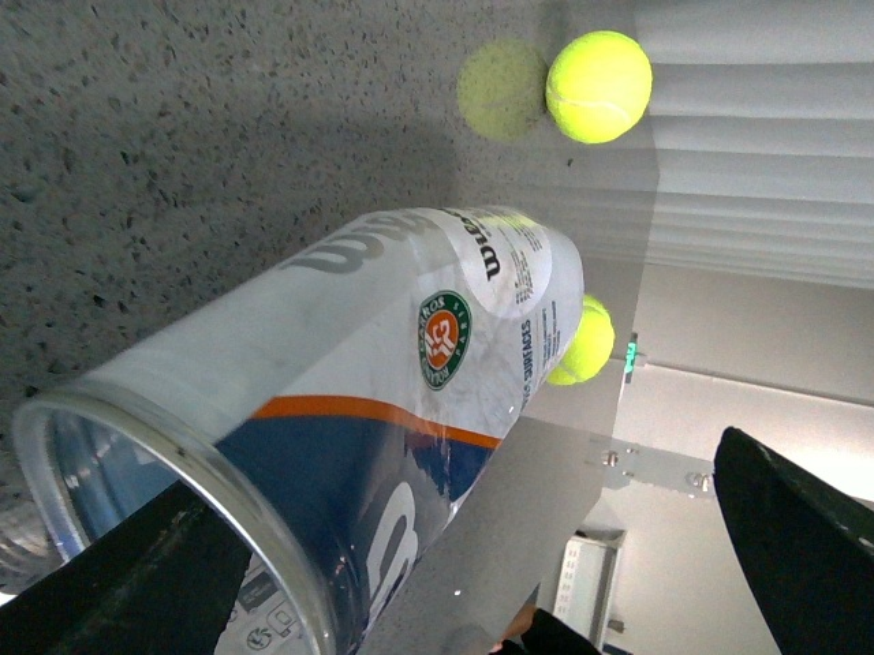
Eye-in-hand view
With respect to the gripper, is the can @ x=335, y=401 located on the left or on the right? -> Left
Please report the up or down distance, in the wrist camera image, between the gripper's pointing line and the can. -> Up by 10 mm
